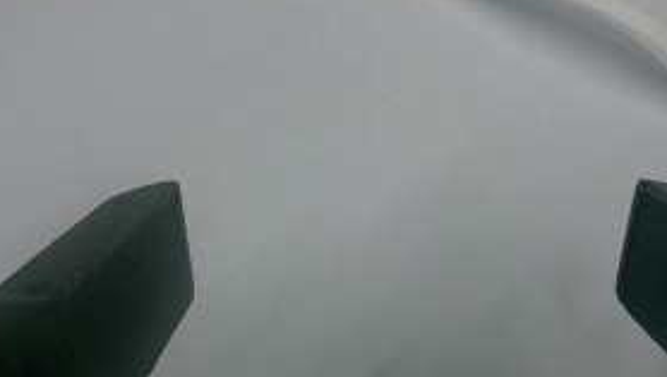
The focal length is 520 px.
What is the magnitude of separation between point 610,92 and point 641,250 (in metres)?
0.092

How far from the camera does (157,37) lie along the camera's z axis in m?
0.232

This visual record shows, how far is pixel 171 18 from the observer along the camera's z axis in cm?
23.8

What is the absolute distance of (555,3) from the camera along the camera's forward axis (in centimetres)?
17.9

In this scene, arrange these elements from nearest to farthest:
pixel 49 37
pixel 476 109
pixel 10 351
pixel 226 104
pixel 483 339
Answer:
pixel 10 351
pixel 483 339
pixel 476 109
pixel 226 104
pixel 49 37

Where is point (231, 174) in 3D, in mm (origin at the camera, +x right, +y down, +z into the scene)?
(-33, -4, 173)

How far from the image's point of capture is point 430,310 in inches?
5.07

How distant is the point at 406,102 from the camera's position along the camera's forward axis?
17.7 centimetres

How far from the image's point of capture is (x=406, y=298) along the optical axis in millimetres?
133

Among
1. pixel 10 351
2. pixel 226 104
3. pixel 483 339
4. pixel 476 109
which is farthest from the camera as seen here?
pixel 226 104

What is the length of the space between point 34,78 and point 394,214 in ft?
0.569

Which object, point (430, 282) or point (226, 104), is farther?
point (226, 104)

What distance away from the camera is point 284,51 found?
8.18 inches

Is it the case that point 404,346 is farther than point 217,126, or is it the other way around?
point 217,126

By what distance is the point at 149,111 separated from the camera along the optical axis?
20.2cm

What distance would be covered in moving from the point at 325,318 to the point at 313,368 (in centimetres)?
1.3

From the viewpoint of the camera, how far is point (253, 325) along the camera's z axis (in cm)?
13.7

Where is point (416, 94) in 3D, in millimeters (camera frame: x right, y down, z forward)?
(29, -32, 178)

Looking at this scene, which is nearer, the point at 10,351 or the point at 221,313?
the point at 10,351

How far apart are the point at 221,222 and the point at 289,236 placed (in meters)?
0.023

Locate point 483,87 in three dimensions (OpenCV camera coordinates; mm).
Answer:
(51, -34, 174)

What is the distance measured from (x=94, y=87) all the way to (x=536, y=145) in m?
0.171

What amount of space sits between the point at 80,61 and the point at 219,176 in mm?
104
